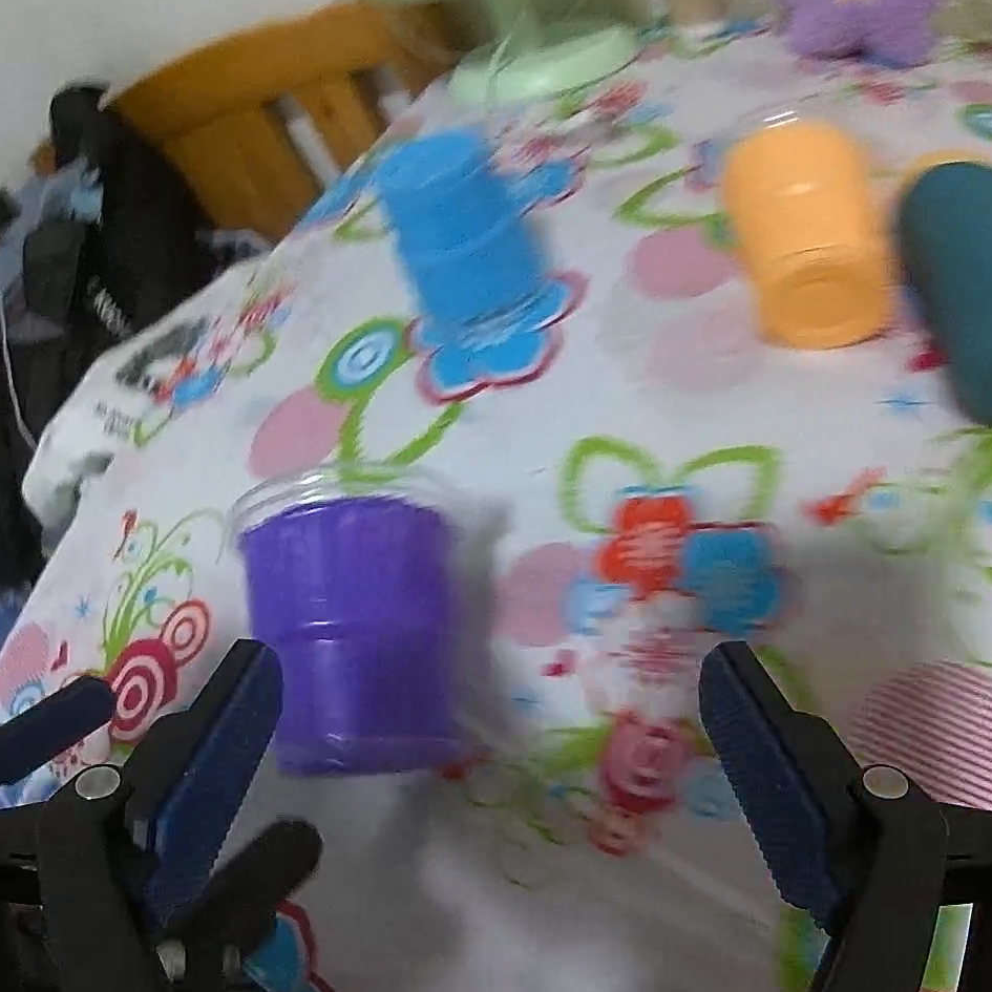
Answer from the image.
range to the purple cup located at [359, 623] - 16.5 cm
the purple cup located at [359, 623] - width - 5.9 cm
